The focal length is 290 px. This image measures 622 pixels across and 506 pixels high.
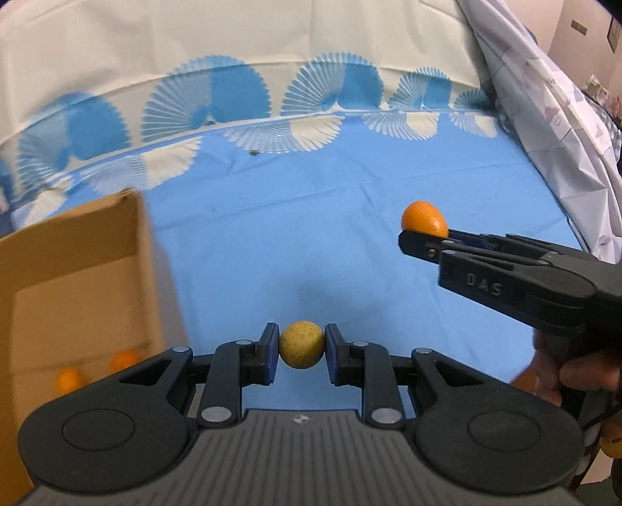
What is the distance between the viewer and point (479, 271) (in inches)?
4.83

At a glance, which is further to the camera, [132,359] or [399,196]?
[399,196]

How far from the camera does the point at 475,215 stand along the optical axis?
468 mm

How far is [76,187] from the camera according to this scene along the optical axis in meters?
0.422

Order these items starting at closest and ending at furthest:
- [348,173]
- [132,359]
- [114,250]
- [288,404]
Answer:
[132,359] → [288,404] → [114,250] → [348,173]

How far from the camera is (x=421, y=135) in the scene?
0.600 metres

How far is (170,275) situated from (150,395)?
0.308m

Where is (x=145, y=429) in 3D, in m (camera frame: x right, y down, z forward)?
(-0.035, 0.037, 0.049)

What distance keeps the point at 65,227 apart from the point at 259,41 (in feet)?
1.547

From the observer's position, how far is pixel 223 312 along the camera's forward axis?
0.336 m

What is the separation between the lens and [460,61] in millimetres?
612

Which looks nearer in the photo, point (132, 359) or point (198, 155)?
point (132, 359)

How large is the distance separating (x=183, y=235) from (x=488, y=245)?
0.376 metres

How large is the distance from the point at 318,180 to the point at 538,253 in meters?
0.373

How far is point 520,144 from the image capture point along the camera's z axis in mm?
683

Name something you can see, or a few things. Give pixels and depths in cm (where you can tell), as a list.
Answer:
- pale patterned sheet (544, 109)
- small round yellow-brown fruit (302, 349): 12.4 cm
- blue tablecloth (350, 218): 43.4 cm

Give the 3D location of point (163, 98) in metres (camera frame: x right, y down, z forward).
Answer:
(-0.264, -0.305, 0.436)

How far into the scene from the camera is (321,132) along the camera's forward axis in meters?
0.552
